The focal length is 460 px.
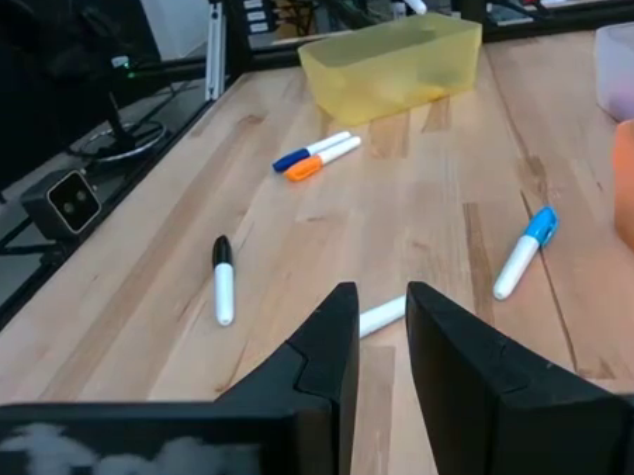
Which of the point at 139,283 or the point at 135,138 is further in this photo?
the point at 135,138

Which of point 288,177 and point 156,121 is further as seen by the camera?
point 156,121

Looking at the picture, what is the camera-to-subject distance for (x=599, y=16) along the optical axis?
23.68 inches

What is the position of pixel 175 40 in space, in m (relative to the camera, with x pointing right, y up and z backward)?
(-1.065, 1.490, -3.474)

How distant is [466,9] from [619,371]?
1.857 feet

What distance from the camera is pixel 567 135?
391 mm

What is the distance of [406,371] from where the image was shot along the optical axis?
233mm

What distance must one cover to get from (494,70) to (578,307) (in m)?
0.402

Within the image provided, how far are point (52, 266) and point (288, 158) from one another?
0.216m

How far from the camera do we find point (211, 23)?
0.688m

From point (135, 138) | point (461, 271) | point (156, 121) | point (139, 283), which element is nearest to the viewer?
point (461, 271)

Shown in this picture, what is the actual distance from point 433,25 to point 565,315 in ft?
1.384

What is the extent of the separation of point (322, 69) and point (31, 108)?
2.878m

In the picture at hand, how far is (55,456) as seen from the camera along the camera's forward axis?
0.037 m

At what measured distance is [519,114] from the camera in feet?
1.450

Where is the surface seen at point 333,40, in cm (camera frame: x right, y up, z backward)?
(2.1, 23.9, -54.8)

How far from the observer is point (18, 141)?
2690 millimetres

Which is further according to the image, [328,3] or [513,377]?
[328,3]

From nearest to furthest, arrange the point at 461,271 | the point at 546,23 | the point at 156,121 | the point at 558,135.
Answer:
the point at 461,271
the point at 558,135
the point at 546,23
the point at 156,121

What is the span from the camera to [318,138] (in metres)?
0.485

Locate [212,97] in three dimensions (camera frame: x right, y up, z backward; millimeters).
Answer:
(-149, 202, -664)

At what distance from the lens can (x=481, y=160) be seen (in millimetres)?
384

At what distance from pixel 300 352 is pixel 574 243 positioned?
269 mm
